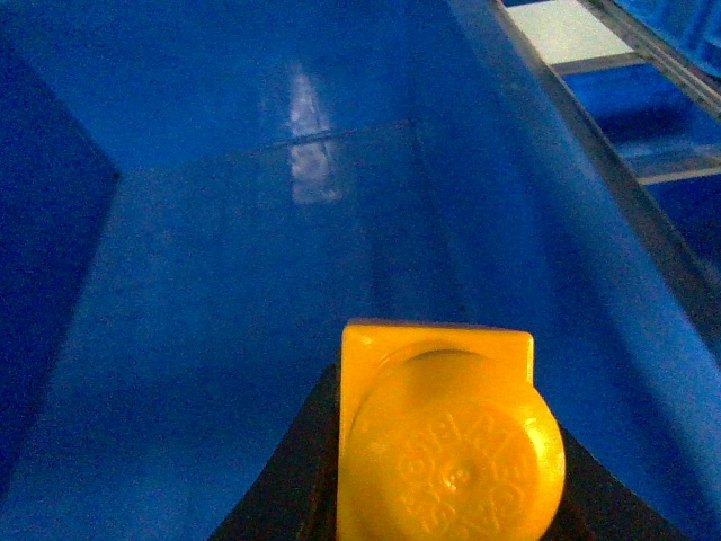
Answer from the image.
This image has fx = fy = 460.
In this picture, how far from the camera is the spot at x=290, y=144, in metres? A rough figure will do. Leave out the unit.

0.45

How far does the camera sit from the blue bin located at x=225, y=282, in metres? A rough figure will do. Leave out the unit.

0.36

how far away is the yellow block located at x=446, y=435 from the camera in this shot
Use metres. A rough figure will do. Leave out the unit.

0.06

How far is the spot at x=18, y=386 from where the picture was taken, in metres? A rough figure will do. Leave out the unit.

0.31

